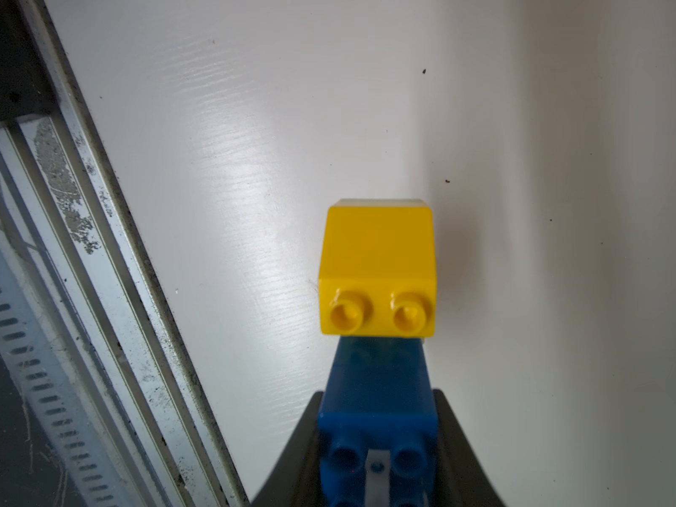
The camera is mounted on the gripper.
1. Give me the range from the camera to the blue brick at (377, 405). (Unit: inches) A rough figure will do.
3 in
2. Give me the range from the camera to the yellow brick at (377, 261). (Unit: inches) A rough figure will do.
3 in
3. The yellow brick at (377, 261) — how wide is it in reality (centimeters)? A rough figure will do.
3 cm
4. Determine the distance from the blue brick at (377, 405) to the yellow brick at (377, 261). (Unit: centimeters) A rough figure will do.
4 cm
